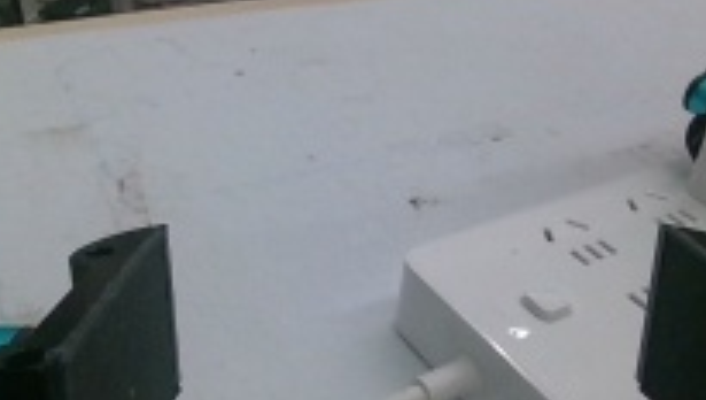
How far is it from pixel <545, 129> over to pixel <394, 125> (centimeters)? 7.9
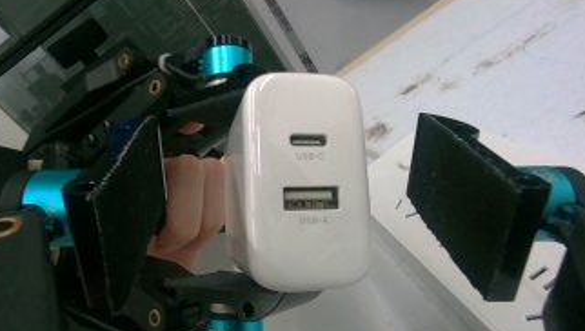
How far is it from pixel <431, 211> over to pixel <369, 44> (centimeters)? 187.5
